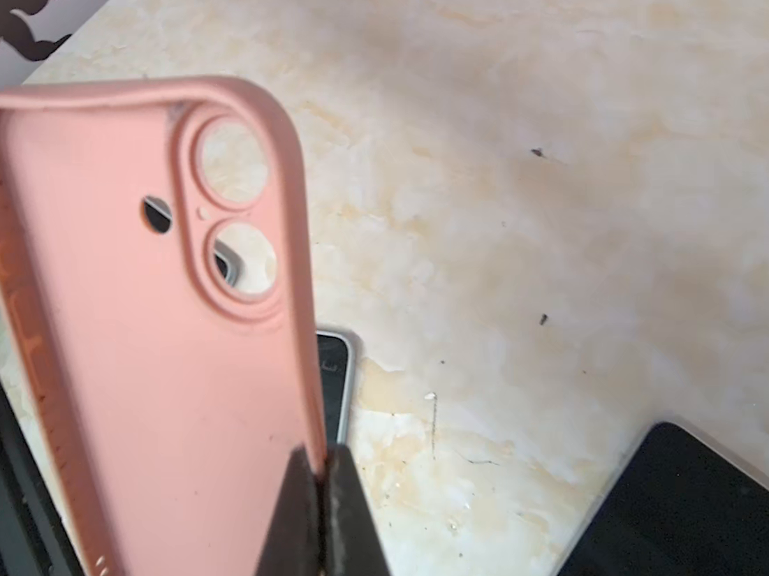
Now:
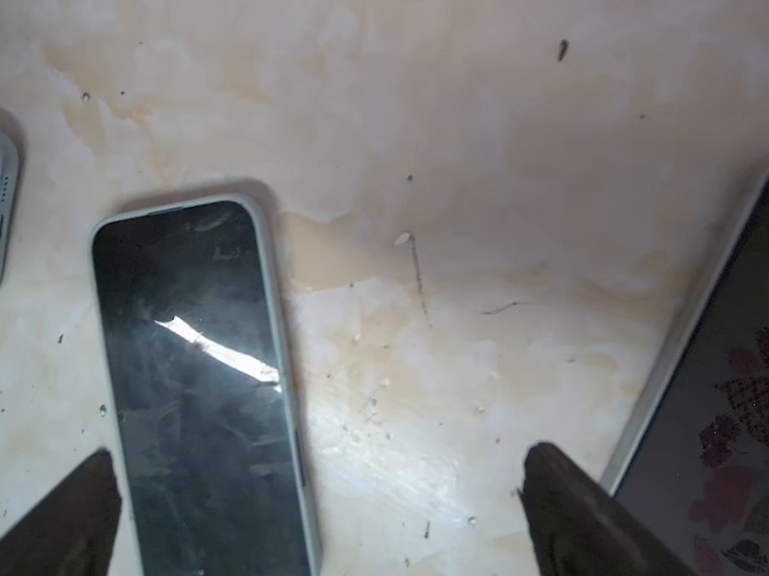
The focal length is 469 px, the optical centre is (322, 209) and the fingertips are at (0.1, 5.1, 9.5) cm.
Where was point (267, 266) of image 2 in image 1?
[348, 384]
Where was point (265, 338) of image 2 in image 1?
[333, 428]
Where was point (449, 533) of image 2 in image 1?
out of view
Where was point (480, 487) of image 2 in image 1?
out of view
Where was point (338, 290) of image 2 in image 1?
[384, 414]
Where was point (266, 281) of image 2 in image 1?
[345, 393]
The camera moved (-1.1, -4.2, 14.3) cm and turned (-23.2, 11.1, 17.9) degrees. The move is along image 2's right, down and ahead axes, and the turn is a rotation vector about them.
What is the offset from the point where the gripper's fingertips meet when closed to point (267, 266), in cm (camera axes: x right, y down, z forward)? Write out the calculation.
Same point in image 1: (348, 384)
Lens distortion: small, but non-square pixels can throw off triangulation
Depth ~ 17.9 cm
Right of the camera ~ -2.1 cm
Down from the camera ~ 2.0 cm
From the fingertips = (right, down, depth) - fingertips = (-2.1, 2.0, 17.9) - (0.1, 5.1, 9.5) = (-2.2, -3.1, 8.4) cm
Between the fingers? no
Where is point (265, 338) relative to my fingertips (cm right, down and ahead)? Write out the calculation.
Same point in image 1: (333, 428)
Lens distortion: small, but non-square pixels can throw off triangulation
Depth ~ 17.9 cm
Right of the camera ~ -2.2 cm
Down from the camera ~ 4.6 cm
From the fingertips = (right, down, depth) - fingertips = (-2.2, 4.6, 17.9) - (0.1, 5.1, 9.5) = (-2.3, -0.5, 8.4) cm
Between the fingers? no
